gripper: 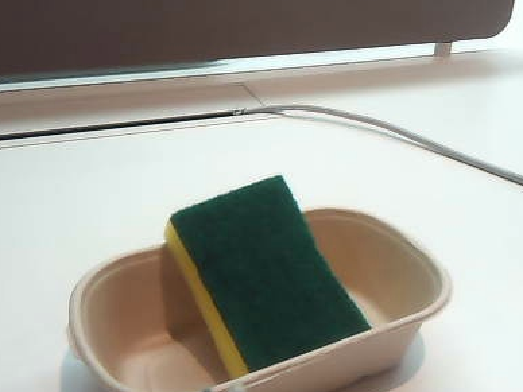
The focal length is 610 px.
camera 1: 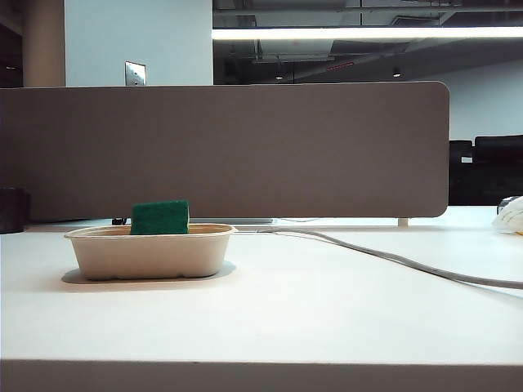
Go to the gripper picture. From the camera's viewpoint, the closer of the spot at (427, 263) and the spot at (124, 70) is the spot at (427, 263).
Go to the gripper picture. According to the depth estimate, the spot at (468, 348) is 343 millimetres from the camera.
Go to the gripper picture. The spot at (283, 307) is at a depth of 305 millimetres.
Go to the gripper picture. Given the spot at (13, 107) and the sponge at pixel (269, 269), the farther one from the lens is the spot at (13, 107).
